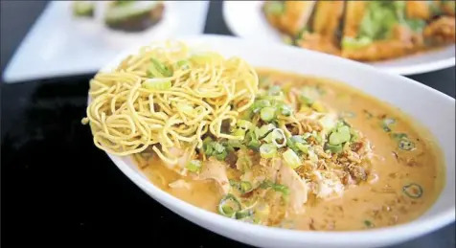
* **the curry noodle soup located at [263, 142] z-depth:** 48.8 cm
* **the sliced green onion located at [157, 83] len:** 1.8 cm
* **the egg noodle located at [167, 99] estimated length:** 11.2 cm
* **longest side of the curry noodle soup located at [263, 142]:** 21.9 cm
